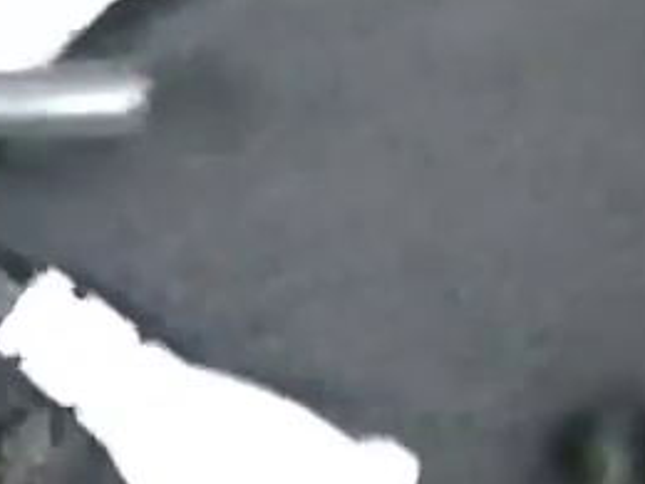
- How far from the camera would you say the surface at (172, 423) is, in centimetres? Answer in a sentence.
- The distance between the lens and the surface at (172, 423) is 11.3 cm.
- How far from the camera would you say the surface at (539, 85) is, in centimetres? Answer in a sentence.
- The distance between the lens and the surface at (539, 85) is 10.4 cm.
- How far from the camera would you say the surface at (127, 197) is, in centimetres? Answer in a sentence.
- The distance between the lens and the surface at (127, 197) is 10.3 cm.
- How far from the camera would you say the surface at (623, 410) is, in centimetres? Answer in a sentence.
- The distance between the lens and the surface at (623, 410) is 12.2 cm.
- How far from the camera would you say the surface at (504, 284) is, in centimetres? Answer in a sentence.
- The distance between the lens and the surface at (504, 284) is 11.3 cm.
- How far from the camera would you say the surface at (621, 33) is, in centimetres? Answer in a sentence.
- The distance between the lens and the surface at (621, 33) is 10.3 cm.
